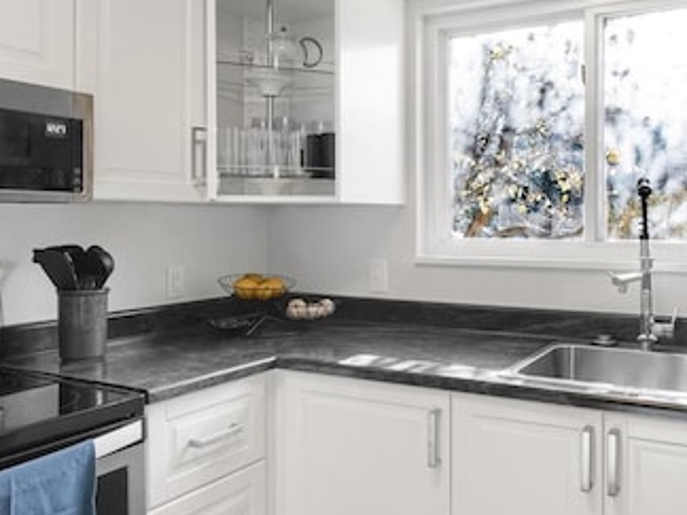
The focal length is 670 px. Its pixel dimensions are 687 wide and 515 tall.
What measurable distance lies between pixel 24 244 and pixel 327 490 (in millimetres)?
1085

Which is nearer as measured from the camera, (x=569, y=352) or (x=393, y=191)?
(x=569, y=352)

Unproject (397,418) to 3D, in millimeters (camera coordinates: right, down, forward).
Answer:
(150, 424, 1788)

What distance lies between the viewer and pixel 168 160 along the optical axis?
206 centimetres

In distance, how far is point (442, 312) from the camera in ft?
7.99

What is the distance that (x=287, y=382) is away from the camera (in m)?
2.01

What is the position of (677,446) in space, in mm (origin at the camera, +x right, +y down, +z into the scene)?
(724, 412, 1367)

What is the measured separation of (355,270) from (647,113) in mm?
1242

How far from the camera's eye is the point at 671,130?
2.07m

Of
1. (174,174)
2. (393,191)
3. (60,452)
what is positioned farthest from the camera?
(393,191)

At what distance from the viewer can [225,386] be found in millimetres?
1883

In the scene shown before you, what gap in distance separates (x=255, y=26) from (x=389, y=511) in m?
1.63

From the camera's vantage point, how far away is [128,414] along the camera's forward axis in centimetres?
162

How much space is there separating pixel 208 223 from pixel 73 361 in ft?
2.59

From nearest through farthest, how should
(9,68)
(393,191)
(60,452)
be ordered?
(60,452), (9,68), (393,191)

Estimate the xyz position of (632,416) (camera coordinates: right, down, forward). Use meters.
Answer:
(0.65, 0.36, 1.42)

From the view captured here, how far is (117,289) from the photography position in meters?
2.32

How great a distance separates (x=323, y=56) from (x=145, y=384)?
121 cm

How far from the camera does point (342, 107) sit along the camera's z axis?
2231 mm

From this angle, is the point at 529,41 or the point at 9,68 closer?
the point at 9,68

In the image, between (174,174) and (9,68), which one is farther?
(174,174)

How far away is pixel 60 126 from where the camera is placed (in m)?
1.78

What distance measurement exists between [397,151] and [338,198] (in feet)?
1.28
